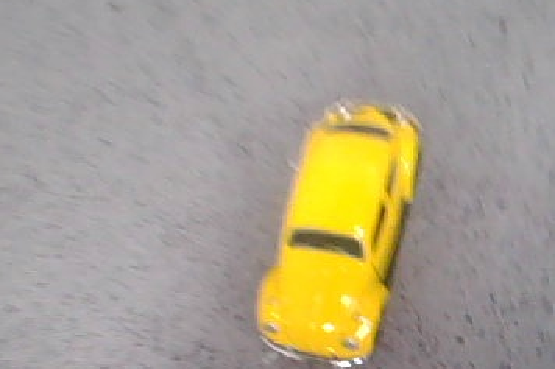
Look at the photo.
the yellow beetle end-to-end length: 104mm
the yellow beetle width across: 45mm
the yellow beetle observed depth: 286mm
